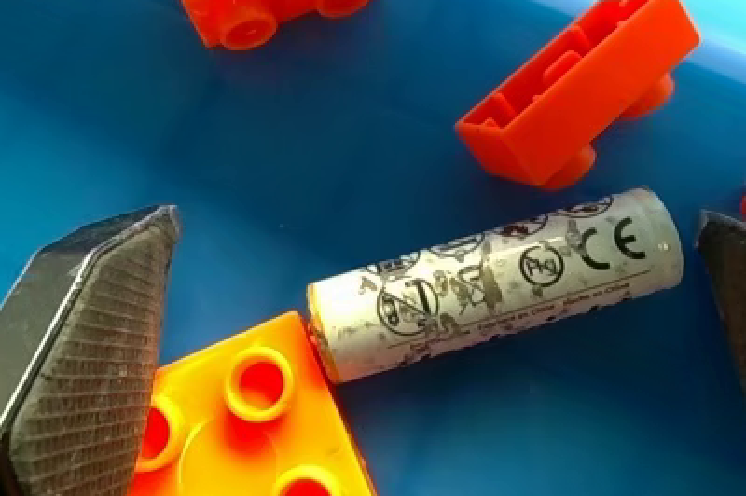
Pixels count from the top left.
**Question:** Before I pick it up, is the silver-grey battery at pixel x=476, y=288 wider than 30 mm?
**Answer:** nope

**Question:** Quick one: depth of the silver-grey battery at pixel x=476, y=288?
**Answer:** That's 3.7 in.

